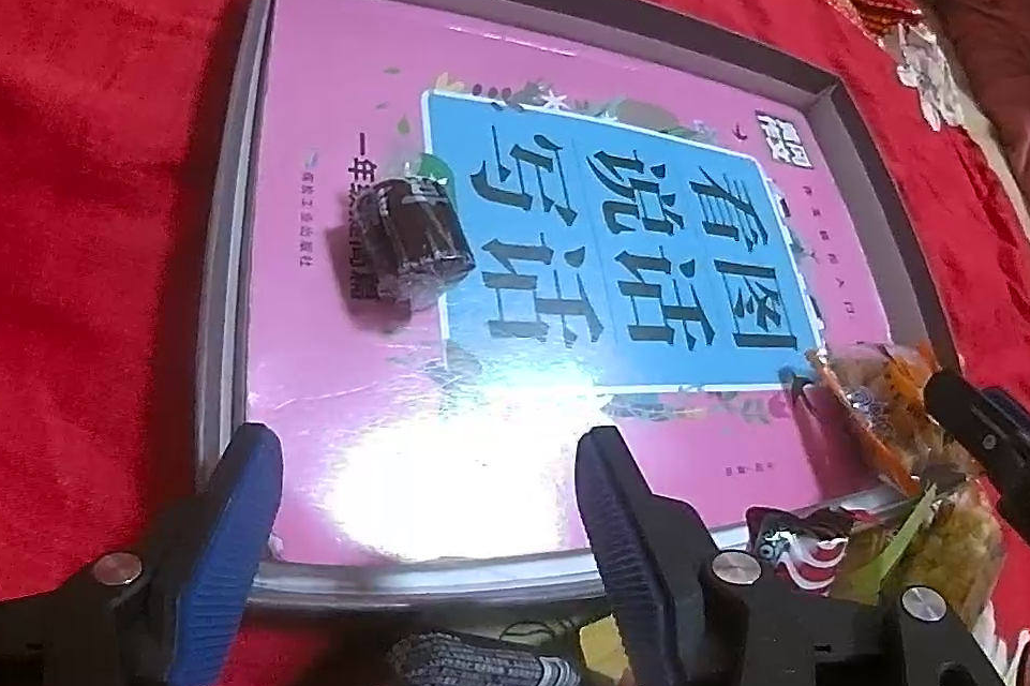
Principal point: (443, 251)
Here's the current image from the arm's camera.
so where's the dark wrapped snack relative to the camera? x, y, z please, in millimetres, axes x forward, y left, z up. (174, 7, 8)
